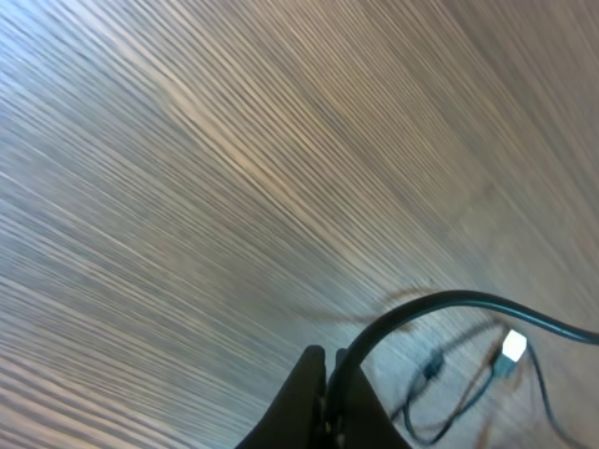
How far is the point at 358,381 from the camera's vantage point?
7.4 cm

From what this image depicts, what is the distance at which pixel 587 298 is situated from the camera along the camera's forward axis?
297 millimetres

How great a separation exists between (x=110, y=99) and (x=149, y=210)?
48 millimetres

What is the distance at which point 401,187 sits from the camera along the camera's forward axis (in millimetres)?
223

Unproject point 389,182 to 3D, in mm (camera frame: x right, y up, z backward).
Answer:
(50, 23, -220)

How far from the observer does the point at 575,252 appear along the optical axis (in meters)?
0.282

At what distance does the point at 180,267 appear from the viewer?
7.66 inches

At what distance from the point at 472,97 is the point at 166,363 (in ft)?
0.714

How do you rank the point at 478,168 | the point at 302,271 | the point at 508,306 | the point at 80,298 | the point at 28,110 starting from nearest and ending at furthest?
the point at 28,110, the point at 80,298, the point at 302,271, the point at 478,168, the point at 508,306

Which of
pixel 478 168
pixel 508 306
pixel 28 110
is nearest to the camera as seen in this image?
pixel 28 110

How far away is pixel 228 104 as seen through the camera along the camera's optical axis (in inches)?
7.33

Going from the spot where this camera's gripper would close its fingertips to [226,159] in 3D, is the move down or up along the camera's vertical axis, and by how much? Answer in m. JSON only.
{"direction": "up", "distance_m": 0.064}

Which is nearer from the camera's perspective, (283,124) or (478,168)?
(283,124)

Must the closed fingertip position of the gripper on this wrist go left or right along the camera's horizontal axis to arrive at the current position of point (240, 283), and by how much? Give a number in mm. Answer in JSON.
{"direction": "left", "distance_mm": 36}

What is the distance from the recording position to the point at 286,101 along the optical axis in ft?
0.636

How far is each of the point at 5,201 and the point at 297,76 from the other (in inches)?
5.20

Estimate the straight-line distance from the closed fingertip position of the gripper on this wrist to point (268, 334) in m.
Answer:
0.126

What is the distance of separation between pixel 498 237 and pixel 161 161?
206 mm

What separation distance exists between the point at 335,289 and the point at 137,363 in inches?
4.09

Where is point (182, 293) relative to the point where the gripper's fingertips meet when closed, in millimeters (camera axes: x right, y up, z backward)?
(-62, 1, -103)

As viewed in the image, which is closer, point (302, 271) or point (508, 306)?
point (302, 271)

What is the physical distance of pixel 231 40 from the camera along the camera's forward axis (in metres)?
0.181

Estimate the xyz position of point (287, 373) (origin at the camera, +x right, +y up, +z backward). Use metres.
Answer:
(-0.006, -0.083, -0.225)

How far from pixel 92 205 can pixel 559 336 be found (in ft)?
1.068

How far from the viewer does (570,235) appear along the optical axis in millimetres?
276

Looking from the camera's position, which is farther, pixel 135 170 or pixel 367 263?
pixel 367 263

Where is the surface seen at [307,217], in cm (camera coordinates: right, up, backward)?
(0.5, 0.4, -20.9)
